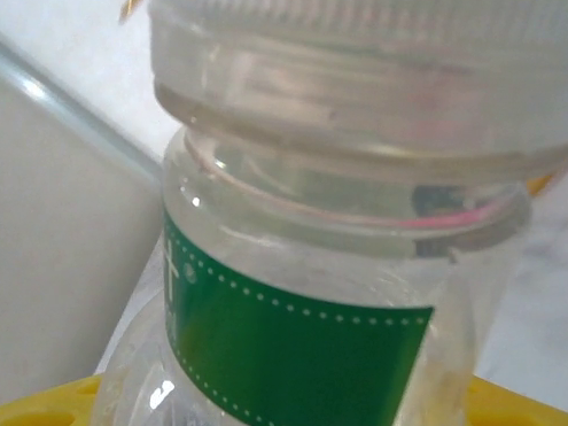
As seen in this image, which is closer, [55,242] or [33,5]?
[33,5]

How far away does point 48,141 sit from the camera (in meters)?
0.772

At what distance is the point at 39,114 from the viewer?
2.520ft

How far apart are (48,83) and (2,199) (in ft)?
0.702

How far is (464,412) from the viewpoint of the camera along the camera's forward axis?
0.236ft

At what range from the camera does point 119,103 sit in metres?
0.766

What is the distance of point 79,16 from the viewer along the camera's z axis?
61.6 centimetres

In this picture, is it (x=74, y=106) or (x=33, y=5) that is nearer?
(x=33, y=5)

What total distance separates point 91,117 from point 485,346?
0.745m

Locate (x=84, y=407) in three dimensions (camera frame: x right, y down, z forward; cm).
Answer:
(-3.2, 3.1, 7.1)

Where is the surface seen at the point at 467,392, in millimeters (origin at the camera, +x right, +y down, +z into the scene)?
(32, 31, 78)

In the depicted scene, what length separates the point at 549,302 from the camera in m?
0.316

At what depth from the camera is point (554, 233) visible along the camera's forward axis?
1.118 ft

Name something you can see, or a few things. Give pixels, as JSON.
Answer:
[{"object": "clear plastic bottle", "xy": [304, 316]}]

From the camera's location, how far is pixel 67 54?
0.695 meters

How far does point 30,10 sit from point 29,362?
1.731ft

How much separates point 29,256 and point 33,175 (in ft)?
0.451

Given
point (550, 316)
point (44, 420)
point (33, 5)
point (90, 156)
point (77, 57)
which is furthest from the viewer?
point (90, 156)
